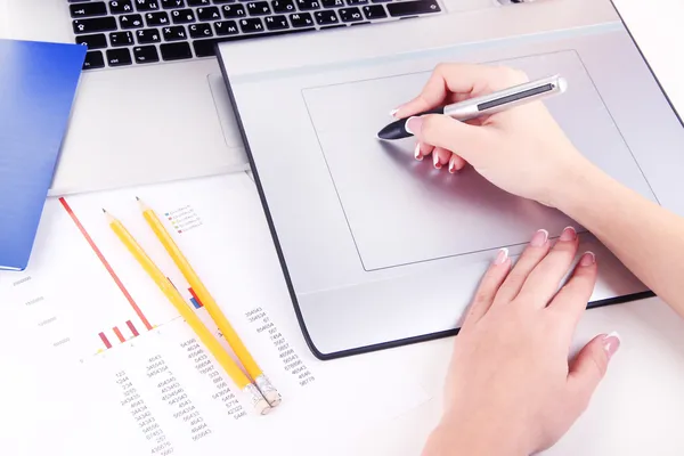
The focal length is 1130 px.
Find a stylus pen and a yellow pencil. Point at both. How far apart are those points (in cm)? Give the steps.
Stylus pen: at (485, 105), depth ≈ 83.2 cm
Yellow pencil: at (211, 307), depth ≈ 78.8 cm
Offset across the image ≈ 24.4 cm
Depth offset = 83.2 - 78.8 = 4.4 cm
Straight-line distance = sqrt(offset across the image^2 + depth offset^2) = sqrt(24.4^2 + 4.4^2) = 24.8 cm
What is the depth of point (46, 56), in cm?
88.2
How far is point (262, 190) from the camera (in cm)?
83.5
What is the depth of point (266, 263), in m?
0.82
